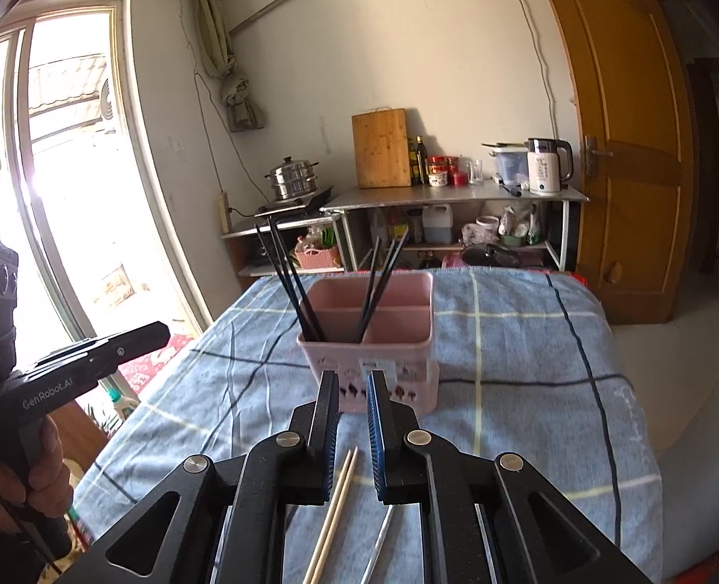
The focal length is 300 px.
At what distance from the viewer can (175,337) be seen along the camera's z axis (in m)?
2.01

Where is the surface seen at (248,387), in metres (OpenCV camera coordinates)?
(-0.171, 0.147, 0.423)

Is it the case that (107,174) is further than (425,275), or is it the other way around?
(107,174)

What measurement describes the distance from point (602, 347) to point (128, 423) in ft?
2.57

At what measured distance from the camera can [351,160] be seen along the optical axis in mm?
1648

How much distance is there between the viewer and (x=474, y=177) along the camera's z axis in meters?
1.37

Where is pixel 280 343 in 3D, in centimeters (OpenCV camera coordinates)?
(-13.8, 8.9, 50.6)

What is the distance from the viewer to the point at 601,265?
1.13 m

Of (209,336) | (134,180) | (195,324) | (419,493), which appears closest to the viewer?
(419,493)

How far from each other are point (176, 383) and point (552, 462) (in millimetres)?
580

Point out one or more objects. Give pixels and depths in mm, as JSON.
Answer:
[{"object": "pink divided utensil holder", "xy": [376, 363], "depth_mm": 306}, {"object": "blue plaid cloth", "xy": [522, 392], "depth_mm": 318}, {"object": "metal utensil handle", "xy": [376, 552], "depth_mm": 192}]

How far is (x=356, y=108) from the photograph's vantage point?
1.48 meters

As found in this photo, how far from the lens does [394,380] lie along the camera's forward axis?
12.42 inches

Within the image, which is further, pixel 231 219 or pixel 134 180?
pixel 231 219

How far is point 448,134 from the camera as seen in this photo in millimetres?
1408

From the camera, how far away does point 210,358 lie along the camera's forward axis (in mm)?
505

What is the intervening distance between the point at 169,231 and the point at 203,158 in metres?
0.45

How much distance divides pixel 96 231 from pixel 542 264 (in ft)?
12.73
